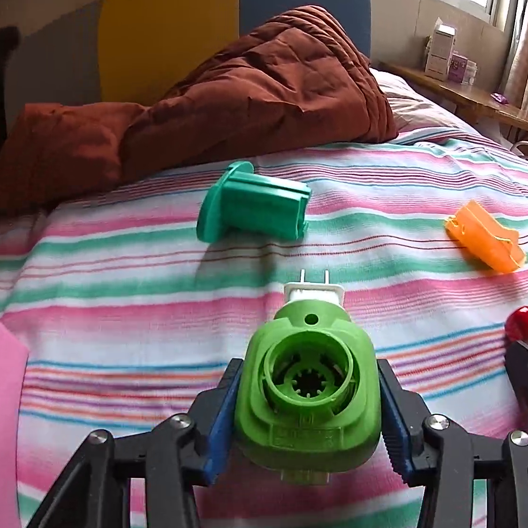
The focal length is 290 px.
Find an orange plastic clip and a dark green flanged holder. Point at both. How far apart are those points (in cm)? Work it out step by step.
Orange plastic clip: pixel (486, 234), depth ~ 18.5 cm
Dark green flanged holder: pixel (254, 206), depth ~ 17.0 cm
Offset in the image plane ~ 16.6 cm
Depth offset = 18.5 - 17.0 = 1.5 cm
Straight-line distance = sqrt(offset in the image plane**2 + depth offset**2) = sqrt(16.6**2 + 1.5**2) = 16.7 cm
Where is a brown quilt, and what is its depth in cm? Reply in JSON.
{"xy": [216, 104], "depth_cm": 21.1}
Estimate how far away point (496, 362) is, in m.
0.14
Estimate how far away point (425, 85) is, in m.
0.69
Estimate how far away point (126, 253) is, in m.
0.17
